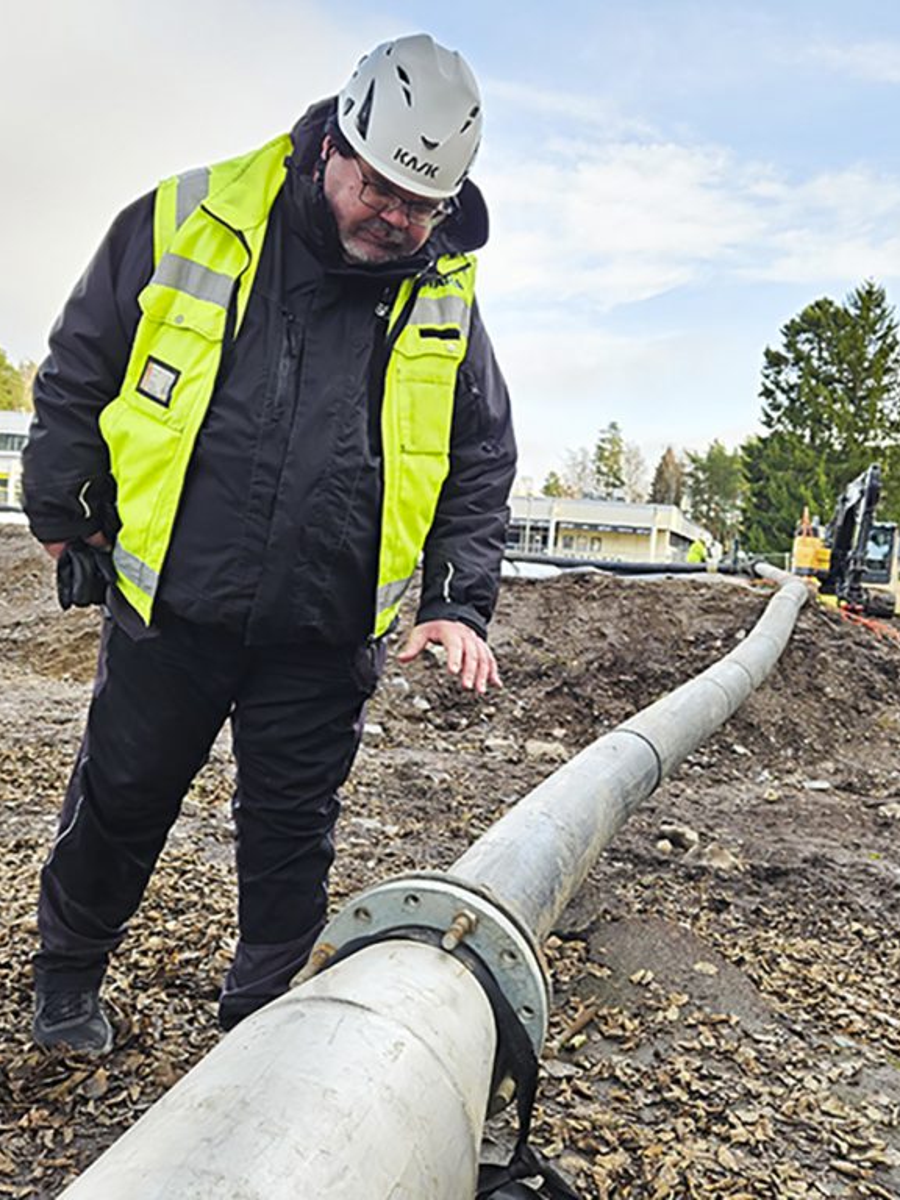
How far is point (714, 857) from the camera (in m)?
4.426
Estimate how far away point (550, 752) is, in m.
6.686
